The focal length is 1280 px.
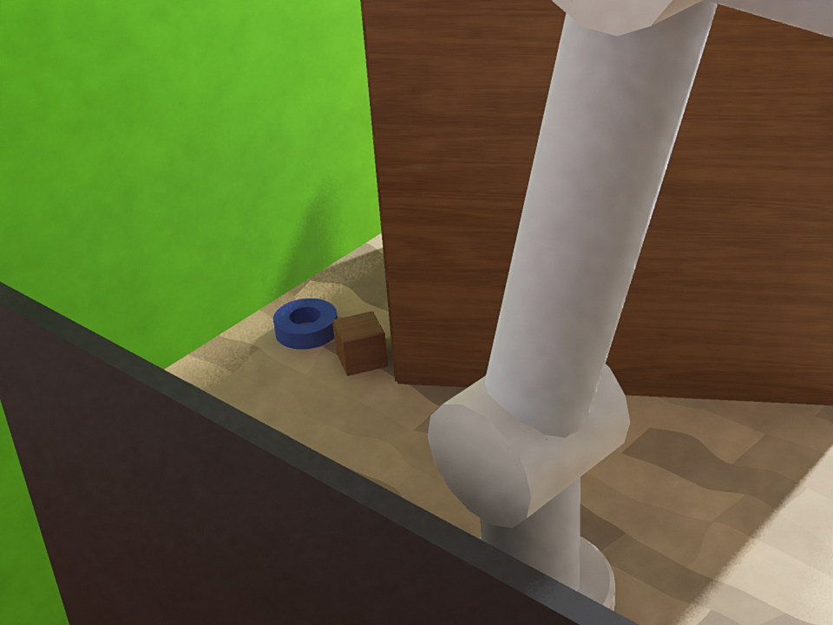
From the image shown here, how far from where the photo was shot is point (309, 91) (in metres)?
1.675

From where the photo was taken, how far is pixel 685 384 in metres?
1.168

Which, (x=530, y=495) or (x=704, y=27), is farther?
(x=530, y=495)

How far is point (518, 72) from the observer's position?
1.025 m

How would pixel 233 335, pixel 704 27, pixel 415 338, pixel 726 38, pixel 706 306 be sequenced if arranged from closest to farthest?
1. pixel 704 27
2. pixel 726 38
3. pixel 706 306
4. pixel 415 338
5. pixel 233 335

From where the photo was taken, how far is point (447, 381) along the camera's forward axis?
3.972 feet

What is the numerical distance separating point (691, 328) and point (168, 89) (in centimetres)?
70.0

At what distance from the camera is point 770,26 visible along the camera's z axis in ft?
3.182

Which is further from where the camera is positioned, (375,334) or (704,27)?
(375,334)

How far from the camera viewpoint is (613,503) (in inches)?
41.93

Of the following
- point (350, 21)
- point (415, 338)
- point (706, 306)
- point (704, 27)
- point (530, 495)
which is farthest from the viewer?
point (350, 21)

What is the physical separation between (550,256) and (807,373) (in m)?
0.501

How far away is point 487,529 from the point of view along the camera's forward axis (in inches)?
35.58

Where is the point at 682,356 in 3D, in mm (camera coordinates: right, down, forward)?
(239, 39, 1151)

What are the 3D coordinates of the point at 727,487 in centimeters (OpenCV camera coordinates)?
(26.1, 14.7, 107.3)

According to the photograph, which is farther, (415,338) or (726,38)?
(415,338)

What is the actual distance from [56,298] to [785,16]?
3.477ft

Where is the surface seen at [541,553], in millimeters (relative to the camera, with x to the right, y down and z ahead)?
(87, 168, 891)

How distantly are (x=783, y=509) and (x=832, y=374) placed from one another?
15.5cm

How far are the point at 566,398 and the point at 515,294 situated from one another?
0.080 m

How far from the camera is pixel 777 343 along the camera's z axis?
3.696 ft

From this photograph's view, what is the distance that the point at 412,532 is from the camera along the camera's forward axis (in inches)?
31.07

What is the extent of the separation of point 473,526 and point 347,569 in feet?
0.691
